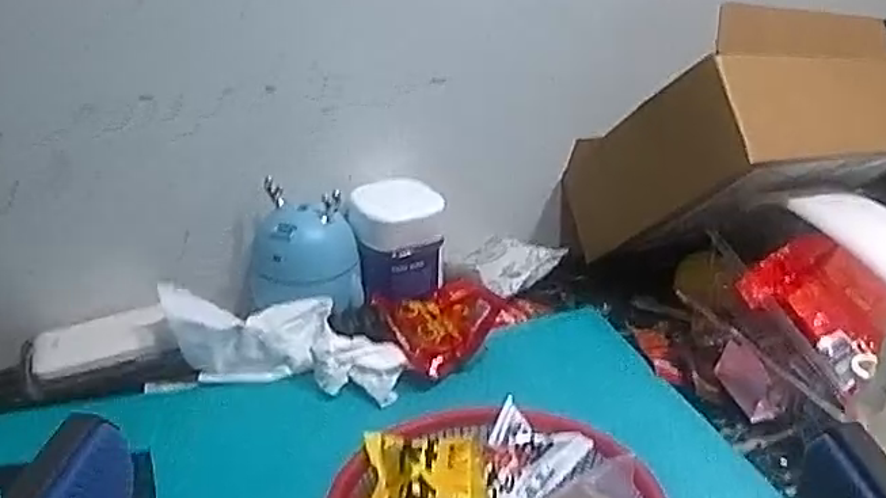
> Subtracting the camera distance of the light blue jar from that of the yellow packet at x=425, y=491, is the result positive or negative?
negative
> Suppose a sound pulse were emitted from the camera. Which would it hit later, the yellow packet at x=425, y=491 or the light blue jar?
the light blue jar
